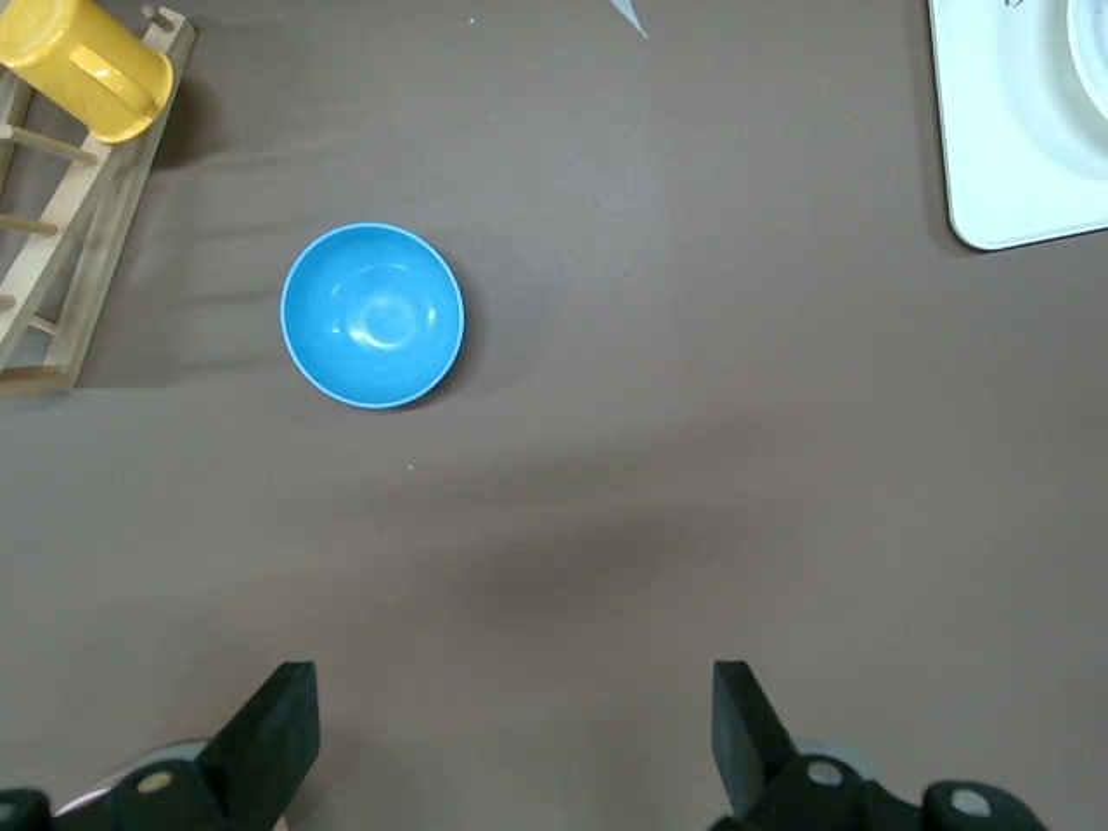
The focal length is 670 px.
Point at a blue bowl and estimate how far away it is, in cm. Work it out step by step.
Location: (371, 302)
Endpoints: (372, 224), (372, 407)
Span in pixels = 407 − 224 = 183 px
Real span ≈ 13.5 cm
Depth = focal length × real span / span in pixels = 670 × 13.5 / 183 = 49.4 cm
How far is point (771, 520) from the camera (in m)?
0.567
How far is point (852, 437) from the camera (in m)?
0.558
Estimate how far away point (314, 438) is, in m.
0.552
